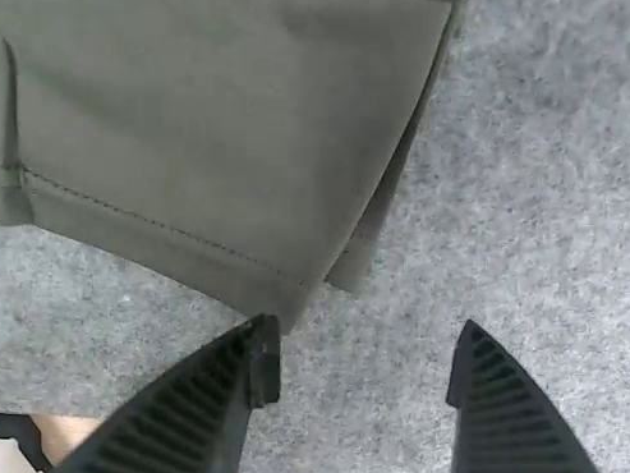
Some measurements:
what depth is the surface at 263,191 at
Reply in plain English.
Around 162 millimeters.
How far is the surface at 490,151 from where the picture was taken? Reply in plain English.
I'd say 173 millimeters.
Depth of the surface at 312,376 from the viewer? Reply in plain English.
Approximately 192 millimeters.
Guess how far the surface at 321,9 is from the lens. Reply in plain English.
Depth: 147 millimeters.
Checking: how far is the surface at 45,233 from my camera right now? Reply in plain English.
Estimated at 171 millimeters.
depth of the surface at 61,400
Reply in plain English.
Roughly 187 millimeters from the viewpoint.
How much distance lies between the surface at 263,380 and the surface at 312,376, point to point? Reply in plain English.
Looks like 73 millimeters.
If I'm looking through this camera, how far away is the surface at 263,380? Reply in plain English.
I'd estimate 122 millimeters.
